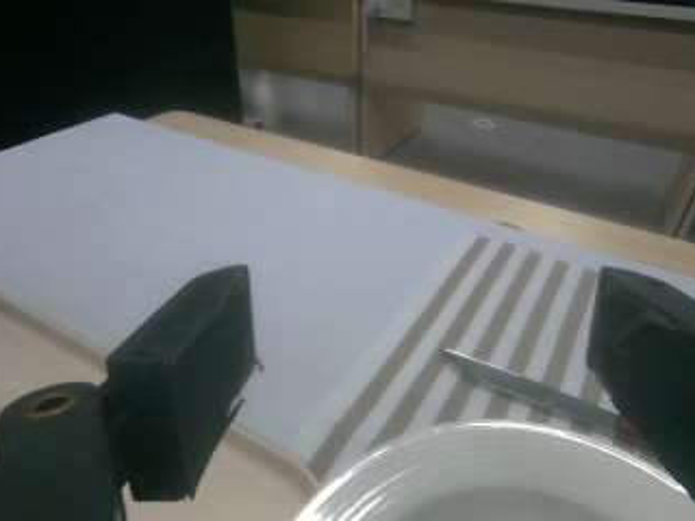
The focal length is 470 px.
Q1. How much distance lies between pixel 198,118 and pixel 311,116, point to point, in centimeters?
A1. 131.1 cm

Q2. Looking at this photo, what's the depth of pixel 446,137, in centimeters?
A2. 234.7 cm

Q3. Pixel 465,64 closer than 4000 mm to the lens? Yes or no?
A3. yes

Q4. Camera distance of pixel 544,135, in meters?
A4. 2.414 m

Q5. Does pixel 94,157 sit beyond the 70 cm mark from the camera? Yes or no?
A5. no

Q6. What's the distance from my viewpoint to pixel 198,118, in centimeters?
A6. 70.6 cm

